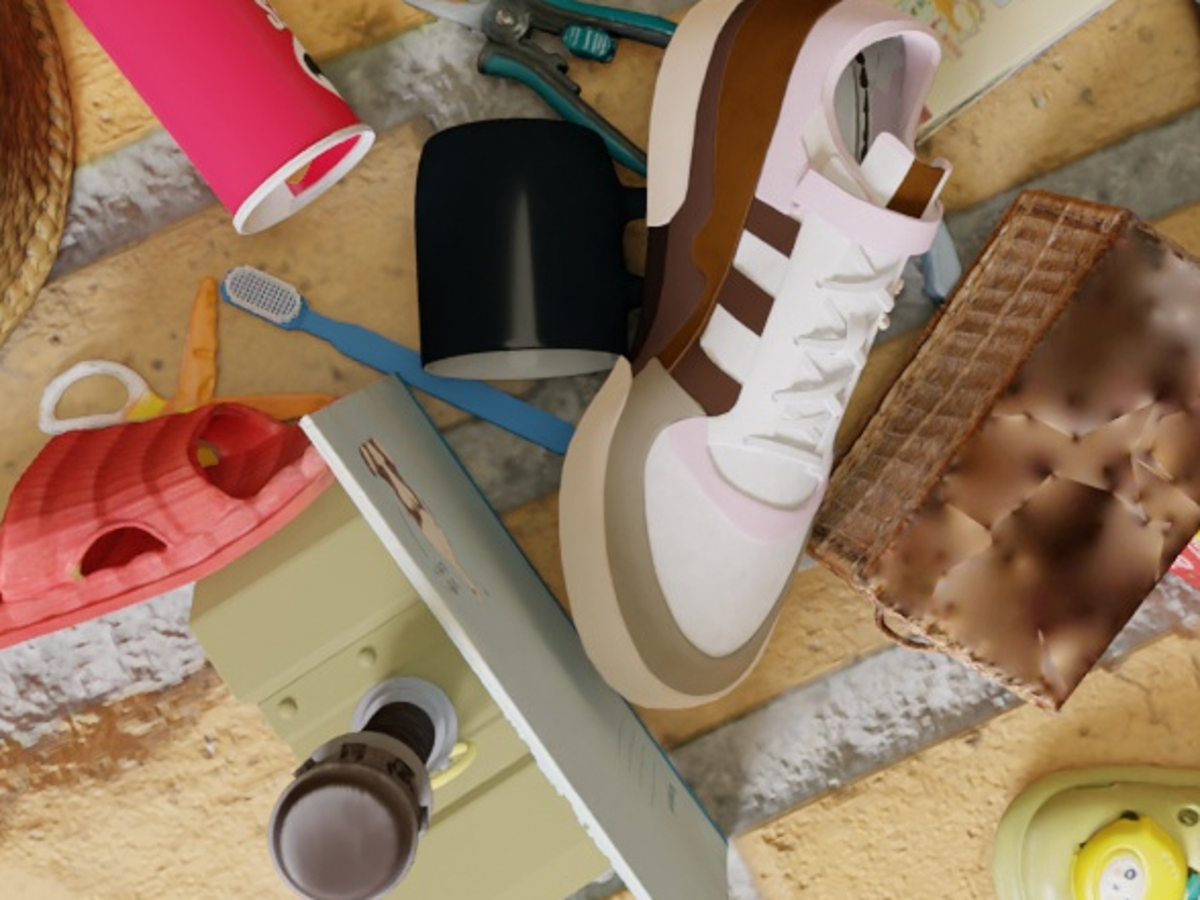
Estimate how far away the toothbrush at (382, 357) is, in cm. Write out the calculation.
Edges: (224, 276), (568, 447)
Actual span across the view ≈ 16.4 cm
Span in pixels = √((568 − 224)² + (447 − 276)²) = 384 px
Focal length ≈ 1870 px
Distance from the camera = focal length × actual span ÷ span in pixels = 1870 × 16.4 ÷ 384 = 79.9 cm
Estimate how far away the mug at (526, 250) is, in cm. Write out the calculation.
Edges: (526, 117), (526, 380)
Actual span across the view ≈ 10.8 cm
Span in pixels = 380 − 117 = 263 px
Distance from the camera = focal length × actual span ÷ span in pixels = 1870 × 10.8 ÷ 263 = 76.8 cm
